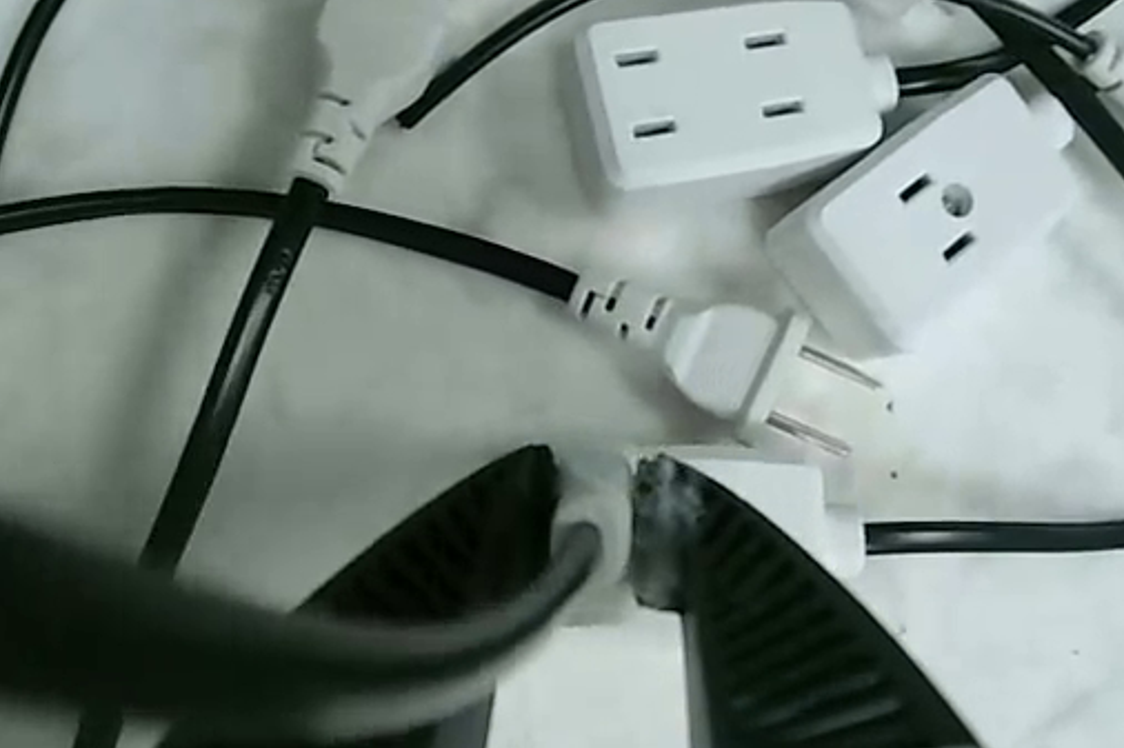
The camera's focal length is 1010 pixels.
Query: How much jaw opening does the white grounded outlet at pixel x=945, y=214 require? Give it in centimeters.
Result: 2.8 cm.
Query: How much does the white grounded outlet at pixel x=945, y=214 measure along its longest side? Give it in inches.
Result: 2.0 in.
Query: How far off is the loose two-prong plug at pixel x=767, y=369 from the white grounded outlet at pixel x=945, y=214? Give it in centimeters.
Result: 4.1 cm.
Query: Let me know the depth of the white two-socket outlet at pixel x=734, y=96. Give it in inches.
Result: 6.6 in.
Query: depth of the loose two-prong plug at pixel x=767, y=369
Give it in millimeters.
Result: 176 mm.
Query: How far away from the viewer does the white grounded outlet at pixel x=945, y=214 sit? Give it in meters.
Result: 0.175 m.
